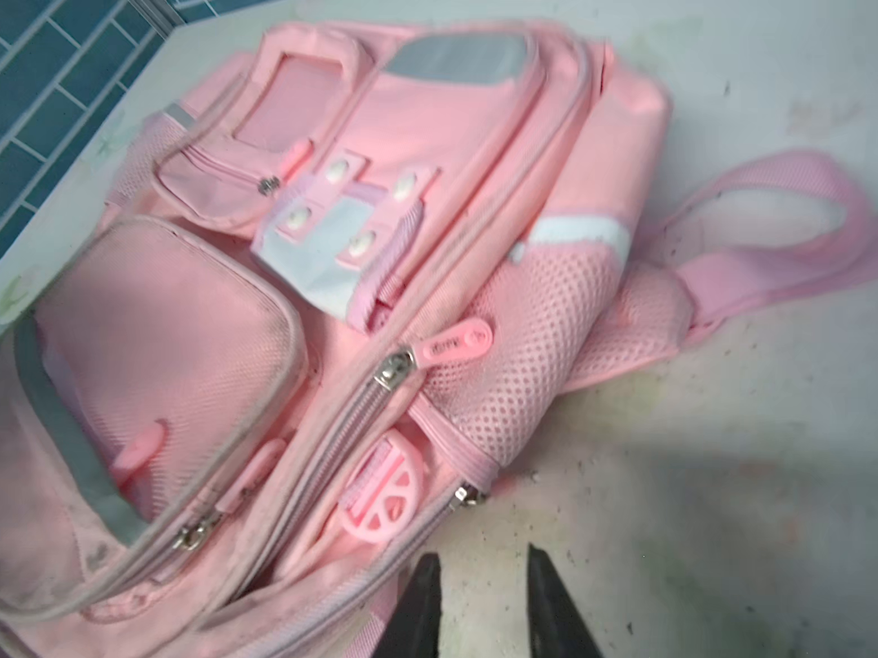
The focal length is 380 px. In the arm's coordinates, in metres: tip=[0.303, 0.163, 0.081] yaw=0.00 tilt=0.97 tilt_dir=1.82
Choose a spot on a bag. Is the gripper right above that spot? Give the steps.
Bag: pixel (346, 285)
Where the gripper would land: (532, 565)
Error right in the picture ≈ -0.053 m
Error up in the picture ≈ 0.094 m
Picture right, in the arm's axes = (cos(yaw), sin(yaw)) = (cos(0.00), sin(0.00)) = (1.000, 0.000)
Picture up, in the arm's axes = (-sin(yaw), cos(yaw)) = (0.000, 1.000)
Move = error right * picture right + error up * picture up = -0.053 * (1.000, 0.000) + 0.094 * (0.000, 1.000) = (-0.053, 0.094) m
New position = tip + move = (0.303, 0.163) + (-0.053, 0.094) = (0.250, 0.257) m
Length of the move = sqrt((-0.053)^2 + 0.094^2) = 0.108 m
Lined up (within 0.02 m)? 0.108 >= 0.02, so no
